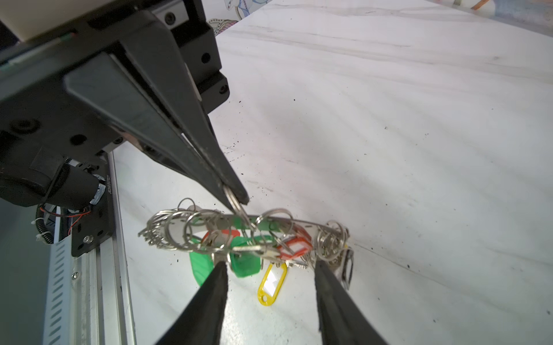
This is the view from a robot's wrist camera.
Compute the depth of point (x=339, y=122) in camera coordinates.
Around 12.2 in.
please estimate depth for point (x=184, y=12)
Around 4.1 in.
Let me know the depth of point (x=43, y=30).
Around 2.7 in.
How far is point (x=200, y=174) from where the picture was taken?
Around 3.3 in.
